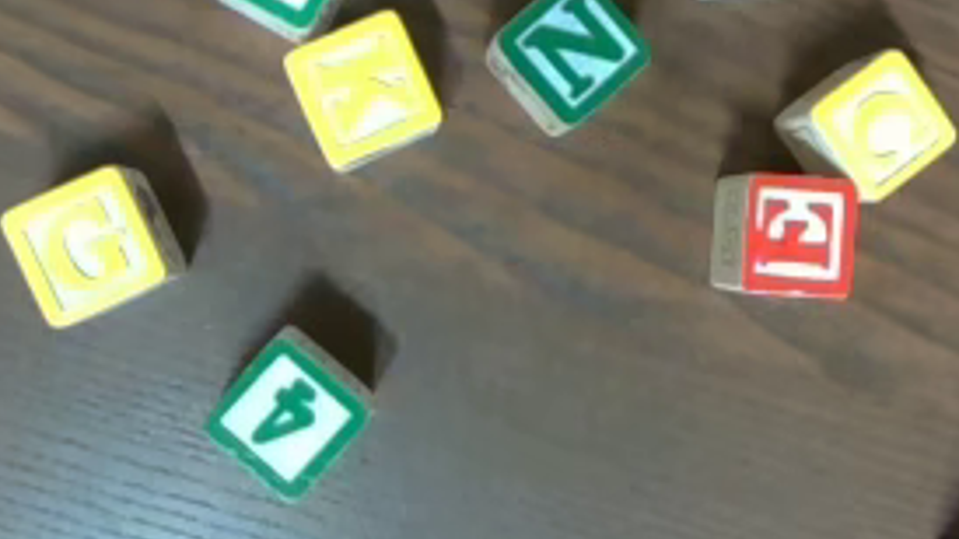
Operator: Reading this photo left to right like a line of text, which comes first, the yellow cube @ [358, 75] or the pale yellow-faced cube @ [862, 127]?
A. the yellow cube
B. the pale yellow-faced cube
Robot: A
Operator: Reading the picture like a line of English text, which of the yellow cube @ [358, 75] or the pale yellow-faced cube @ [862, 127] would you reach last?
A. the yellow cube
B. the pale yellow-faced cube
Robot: B
